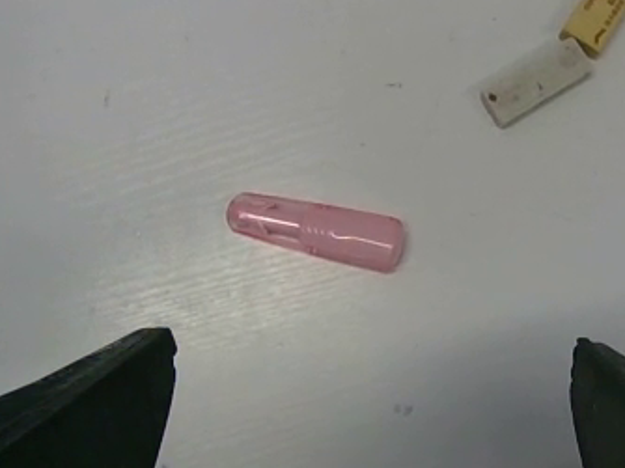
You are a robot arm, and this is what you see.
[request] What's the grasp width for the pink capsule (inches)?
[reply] Roughly 1.0 inches.
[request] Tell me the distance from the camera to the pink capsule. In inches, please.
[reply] Roughly 13.8 inches.
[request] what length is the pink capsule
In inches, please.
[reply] Roughly 3.4 inches.
